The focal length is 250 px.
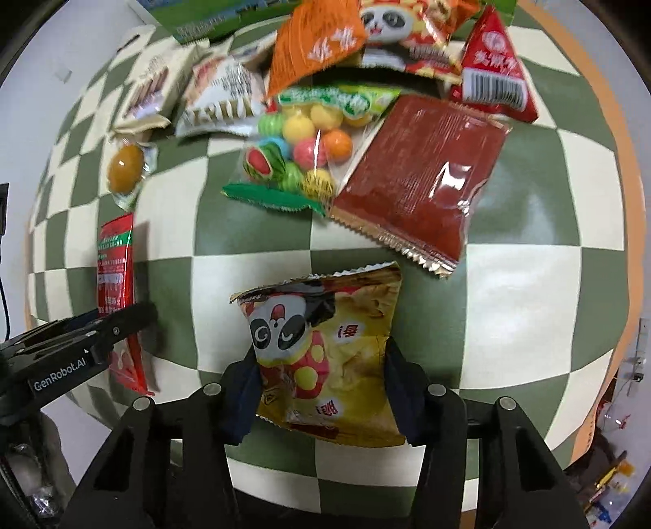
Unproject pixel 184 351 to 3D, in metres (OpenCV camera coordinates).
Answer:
(-0.101, 0.054, 0.155)

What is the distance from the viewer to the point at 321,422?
10.5 centimetres

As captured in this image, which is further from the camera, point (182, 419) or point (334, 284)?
point (334, 284)

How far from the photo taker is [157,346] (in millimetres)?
161

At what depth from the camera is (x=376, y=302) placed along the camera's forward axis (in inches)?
3.95

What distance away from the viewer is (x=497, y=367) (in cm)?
10.9

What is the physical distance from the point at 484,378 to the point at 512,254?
70mm

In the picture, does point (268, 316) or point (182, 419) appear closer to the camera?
point (182, 419)

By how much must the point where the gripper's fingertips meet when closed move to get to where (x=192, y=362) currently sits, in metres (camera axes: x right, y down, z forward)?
(-0.095, 0.025, 0.025)

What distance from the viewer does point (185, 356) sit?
0.155m

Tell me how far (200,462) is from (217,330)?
112 mm

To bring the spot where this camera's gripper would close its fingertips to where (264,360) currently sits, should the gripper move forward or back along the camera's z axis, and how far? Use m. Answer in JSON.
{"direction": "back", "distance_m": 0.030}

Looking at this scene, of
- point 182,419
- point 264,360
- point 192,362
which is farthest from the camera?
point 192,362

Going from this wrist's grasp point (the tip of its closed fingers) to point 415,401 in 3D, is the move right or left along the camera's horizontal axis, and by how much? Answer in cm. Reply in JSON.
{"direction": "right", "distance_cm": 2.9}

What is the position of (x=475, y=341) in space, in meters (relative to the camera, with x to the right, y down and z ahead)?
(0.080, 0.035, 0.113)

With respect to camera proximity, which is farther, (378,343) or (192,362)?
(192,362)

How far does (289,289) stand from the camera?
0.105 m

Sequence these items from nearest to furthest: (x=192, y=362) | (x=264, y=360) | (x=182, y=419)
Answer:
(x=182, y=419) < (x=264, y=360) < (x=192, y=362)

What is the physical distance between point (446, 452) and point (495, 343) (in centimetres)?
8.9

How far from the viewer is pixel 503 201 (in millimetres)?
113

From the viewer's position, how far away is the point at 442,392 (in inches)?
2.88

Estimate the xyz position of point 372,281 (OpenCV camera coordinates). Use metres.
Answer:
(0.019, 0.002, 0.100)

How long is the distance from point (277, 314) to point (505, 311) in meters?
0.119

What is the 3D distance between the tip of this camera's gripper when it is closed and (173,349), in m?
0.118

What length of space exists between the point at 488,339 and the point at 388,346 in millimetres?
63

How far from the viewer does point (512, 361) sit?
0.108 m

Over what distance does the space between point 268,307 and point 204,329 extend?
7.6 cm
